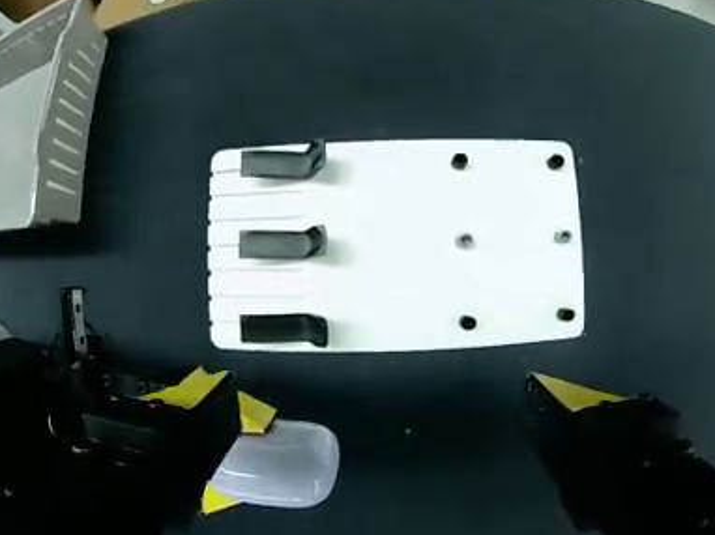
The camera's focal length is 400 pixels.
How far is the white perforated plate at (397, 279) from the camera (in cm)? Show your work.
Actual size ≈ 16.0 cm
Edges: (396, 141), (396, 350)
Size in the image = 350 − 141 = 209 px
Distance = focal length × actual size / size in the image = 400 × 16.0 / 209 = 30.6 cm
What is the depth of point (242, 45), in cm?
32.5
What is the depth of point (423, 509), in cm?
27.8
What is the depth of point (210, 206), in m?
0.30
